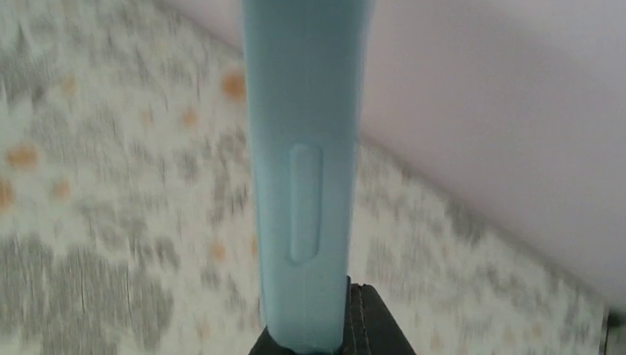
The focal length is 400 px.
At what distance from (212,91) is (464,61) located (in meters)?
0.26

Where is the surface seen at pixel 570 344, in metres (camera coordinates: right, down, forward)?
(0.286, 0.185, 0.435)

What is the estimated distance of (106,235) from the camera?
0.35 meters

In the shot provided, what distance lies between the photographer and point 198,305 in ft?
1.14

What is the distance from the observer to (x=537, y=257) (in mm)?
468

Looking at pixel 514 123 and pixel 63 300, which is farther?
pixel 514 123

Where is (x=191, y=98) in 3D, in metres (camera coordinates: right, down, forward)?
(-0.127, -0.082, 0.419)

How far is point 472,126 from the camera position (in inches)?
14.71

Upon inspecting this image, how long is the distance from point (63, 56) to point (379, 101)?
0.32 m

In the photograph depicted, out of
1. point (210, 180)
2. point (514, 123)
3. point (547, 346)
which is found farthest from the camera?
point (547, 346)

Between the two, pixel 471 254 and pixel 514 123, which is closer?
pixel 514 123

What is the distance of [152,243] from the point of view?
0.35m

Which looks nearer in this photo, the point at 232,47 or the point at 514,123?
the point at 514,123

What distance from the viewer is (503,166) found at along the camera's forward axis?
1.284 ft

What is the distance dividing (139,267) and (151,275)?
12mm

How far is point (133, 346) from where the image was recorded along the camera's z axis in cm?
32.2

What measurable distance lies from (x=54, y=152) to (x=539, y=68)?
41.3 centimetres

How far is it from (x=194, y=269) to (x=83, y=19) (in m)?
0.29

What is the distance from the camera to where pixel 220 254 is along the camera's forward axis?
36.7cm

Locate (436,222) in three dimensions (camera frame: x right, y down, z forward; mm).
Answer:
(138, 50, 446)

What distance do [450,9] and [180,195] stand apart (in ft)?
0.92

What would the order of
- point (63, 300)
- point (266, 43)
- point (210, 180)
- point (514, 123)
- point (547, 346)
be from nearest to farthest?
point (266, 43), point (63, 300), point (514, 123), point (210, 180), point (547, 346)

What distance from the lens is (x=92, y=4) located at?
0.43 m
